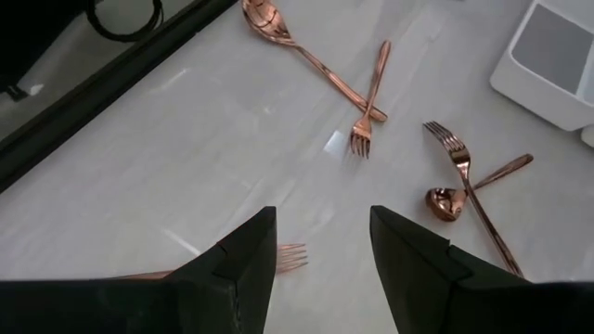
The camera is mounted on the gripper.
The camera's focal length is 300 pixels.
camera depth of the fork at (286, 259):
25.0 centimeters
the point at (533, 257) observed depth:
28.6 centimeters
the point at (420, 85) depth from viewpoint:
35.4 centimeters
the point at (364, 89) camera distance:
33.7 centimeters
the point at (55, 43) camera range:
29.4 centimeters
the point at (353, 260) distance to camera:
25.8 centimeters
camera-to-point at (107, 175) distance:
25.2 centimeters
the point at (184, 122) range from camera:
28.4 centimeters
